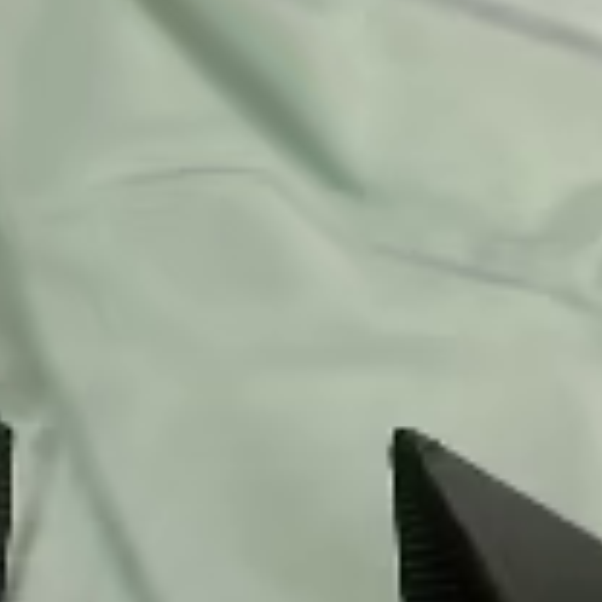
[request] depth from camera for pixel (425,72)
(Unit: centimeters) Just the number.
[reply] 37
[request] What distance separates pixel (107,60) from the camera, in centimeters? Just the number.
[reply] 32
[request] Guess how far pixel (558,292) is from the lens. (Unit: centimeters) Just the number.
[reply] 40
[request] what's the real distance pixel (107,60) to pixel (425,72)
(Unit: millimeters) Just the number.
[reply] 90
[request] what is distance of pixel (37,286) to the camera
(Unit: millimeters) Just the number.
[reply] 322
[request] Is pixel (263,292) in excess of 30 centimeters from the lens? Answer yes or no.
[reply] yes
